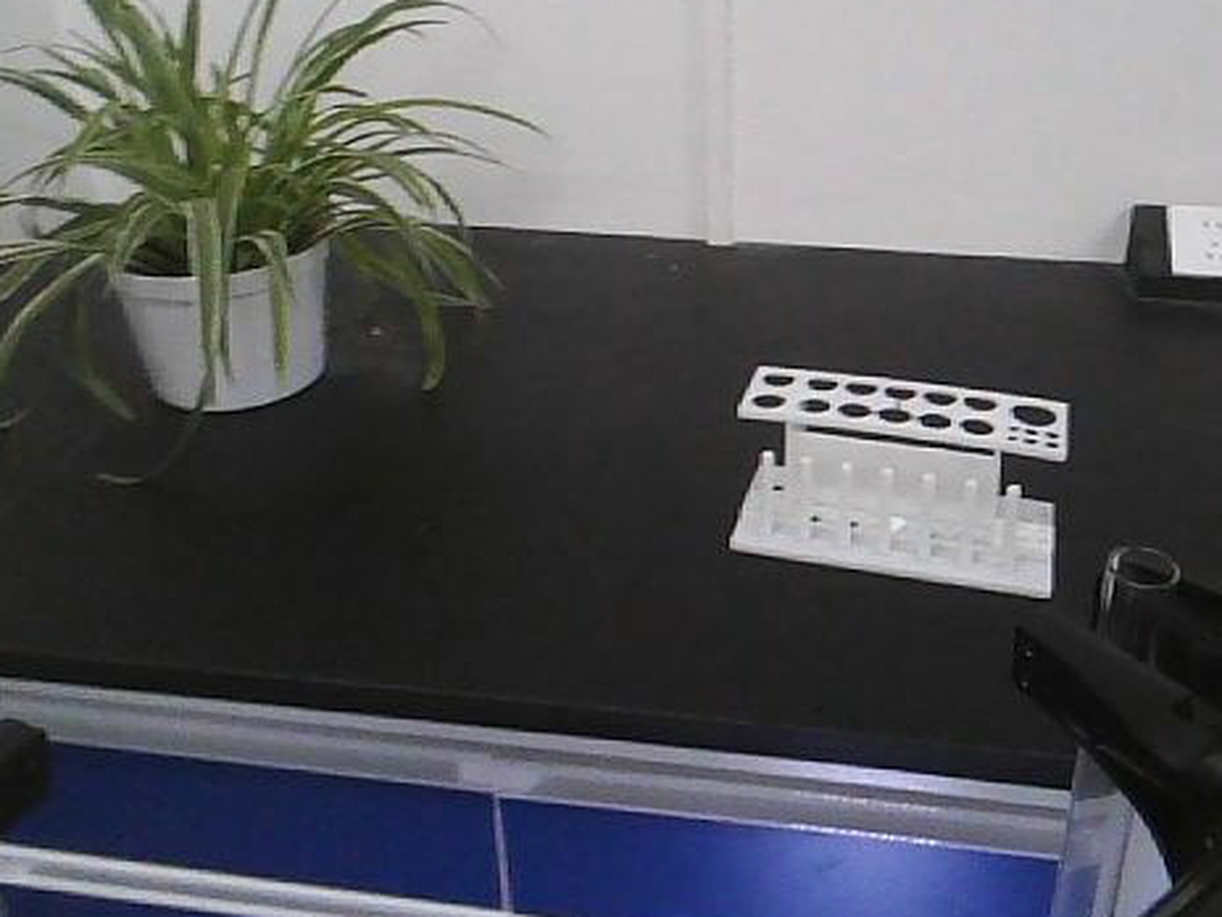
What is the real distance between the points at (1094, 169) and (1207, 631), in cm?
106.2
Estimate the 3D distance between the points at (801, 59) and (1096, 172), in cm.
32.7
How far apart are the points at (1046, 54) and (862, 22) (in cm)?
18.8
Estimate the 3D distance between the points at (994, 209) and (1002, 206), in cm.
0.9
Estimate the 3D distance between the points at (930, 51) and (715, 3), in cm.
22.7
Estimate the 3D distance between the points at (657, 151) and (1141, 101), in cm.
51.0
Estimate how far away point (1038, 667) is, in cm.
34.0
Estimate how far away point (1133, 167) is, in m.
1.338
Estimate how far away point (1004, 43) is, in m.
1.310
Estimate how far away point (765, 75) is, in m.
1.362
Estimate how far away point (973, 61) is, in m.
1.319
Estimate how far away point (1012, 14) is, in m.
1.298
